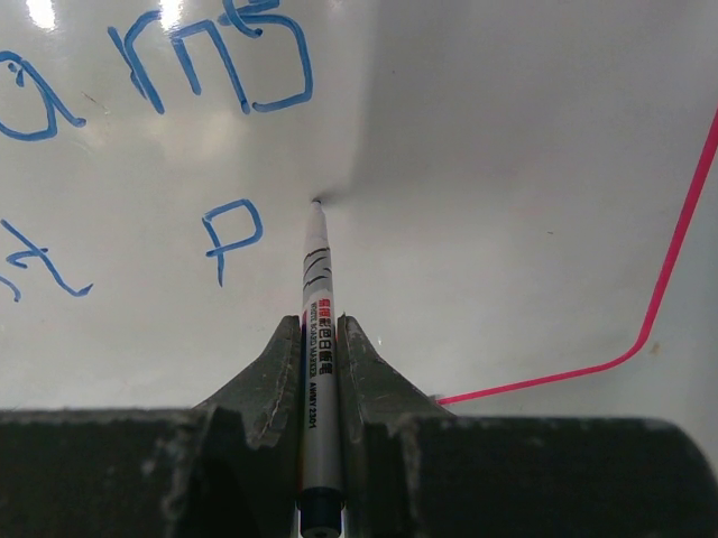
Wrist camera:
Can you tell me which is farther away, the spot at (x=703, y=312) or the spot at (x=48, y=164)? The spot at (x=703, y=312).
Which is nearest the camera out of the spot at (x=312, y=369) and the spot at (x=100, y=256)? The spot at (x=312, y=369).
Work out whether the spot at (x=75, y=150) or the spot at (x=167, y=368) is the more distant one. The spot at (x=167, y=368).
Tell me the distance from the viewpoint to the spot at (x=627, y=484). 32 millimeters.
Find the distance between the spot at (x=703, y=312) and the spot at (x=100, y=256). 366 millimeters.
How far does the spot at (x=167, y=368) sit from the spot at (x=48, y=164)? 124 millimeters.
